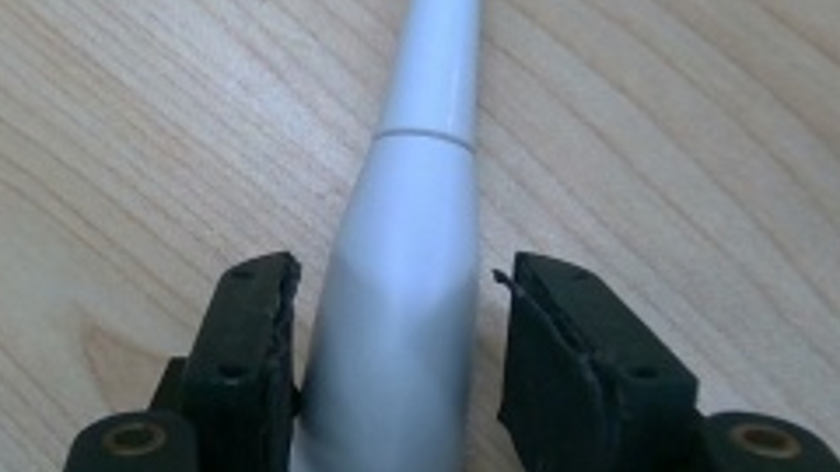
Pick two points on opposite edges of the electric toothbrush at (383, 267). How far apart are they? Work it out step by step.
True size ≈ 1.9 cm
Endpoints: (329, 258), (477, 285)
Apparent size = √((477 − 329)² + (285 − 258)²) = 150 px
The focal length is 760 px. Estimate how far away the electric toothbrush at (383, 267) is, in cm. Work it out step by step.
Depth = focal length × true size ÷ apparent size = 760 × 1.9 ÷ 150 = 9.6 cm
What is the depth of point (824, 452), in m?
0.065
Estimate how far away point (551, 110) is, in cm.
12.9
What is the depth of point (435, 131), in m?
0.097
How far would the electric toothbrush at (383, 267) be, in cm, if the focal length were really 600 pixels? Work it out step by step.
Depth = focal length × true size ÷ apparent size = 600 × 1.9 ÷ 150 = 7.6 cm
